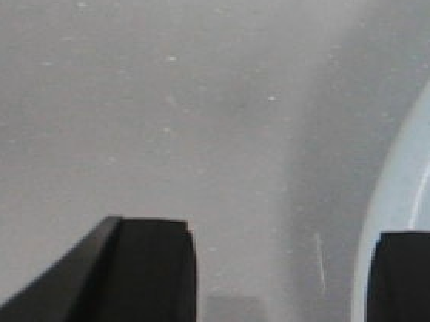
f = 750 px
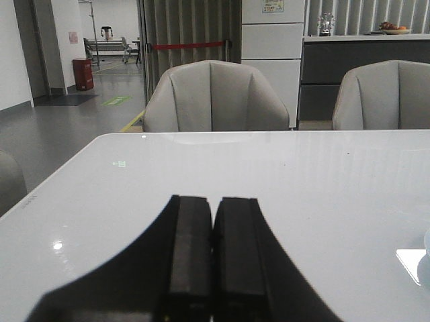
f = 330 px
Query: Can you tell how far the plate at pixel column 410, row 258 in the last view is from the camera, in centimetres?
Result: 39.9 centimetres
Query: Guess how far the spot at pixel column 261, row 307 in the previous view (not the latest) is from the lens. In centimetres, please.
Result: 19.2 centimetres
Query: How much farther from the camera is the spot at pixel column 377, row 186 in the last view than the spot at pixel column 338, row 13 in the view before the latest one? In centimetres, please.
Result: 39.9 centimetres
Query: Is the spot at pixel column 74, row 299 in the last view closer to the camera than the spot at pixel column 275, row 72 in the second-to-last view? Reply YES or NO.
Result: YES
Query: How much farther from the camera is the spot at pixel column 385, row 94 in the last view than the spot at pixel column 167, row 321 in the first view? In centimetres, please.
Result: 95.4 centimetres
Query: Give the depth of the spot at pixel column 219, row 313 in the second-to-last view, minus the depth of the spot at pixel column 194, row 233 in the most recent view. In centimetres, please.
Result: 10.1 centimetres
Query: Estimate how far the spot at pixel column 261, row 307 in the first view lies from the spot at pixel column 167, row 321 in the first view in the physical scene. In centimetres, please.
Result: 10.1 centimetres
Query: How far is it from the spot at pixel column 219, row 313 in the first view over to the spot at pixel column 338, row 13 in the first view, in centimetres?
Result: 8.0 centimetres
